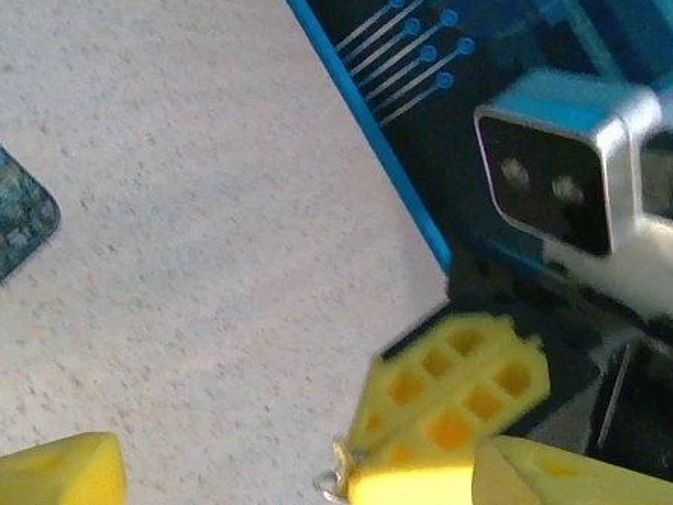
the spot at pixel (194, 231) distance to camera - 41.0 cm
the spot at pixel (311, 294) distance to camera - 47.8 cm
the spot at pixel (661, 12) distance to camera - 57.5 cm
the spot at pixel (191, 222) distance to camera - 41.1 cm
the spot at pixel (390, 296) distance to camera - 56.9 cm
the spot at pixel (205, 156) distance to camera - 45.2 cm
